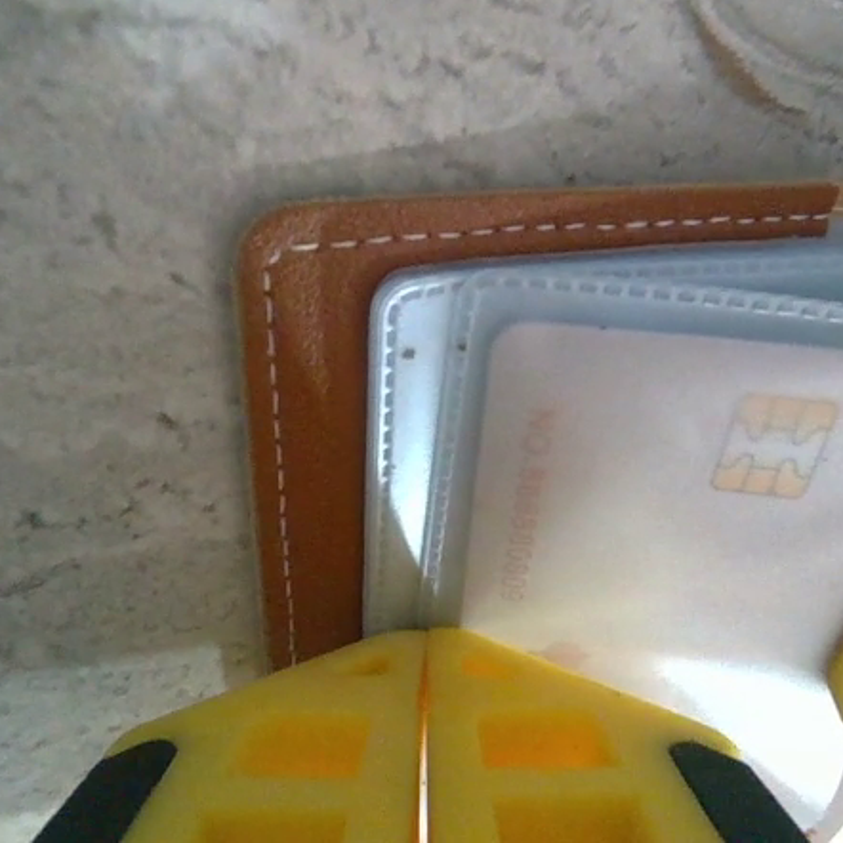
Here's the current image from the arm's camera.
Is the target, the white card located at (695,504), left or right of where the fingers are? Tell me briefly.
Pretty sure it's right.
Tell me whether the hand should shift up or down, as the wrist camera sees it, to point at the white card located at (695,504). Tell me briefly.
Up from the camera's view.
